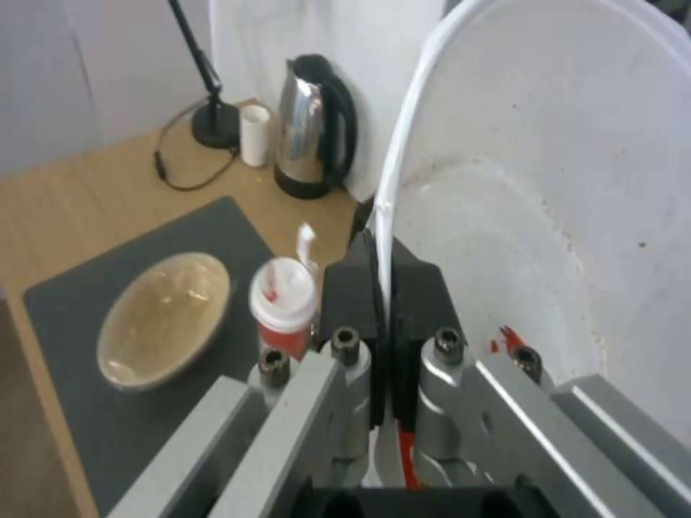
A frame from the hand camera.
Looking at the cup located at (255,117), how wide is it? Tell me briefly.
It measures about 7 cm.

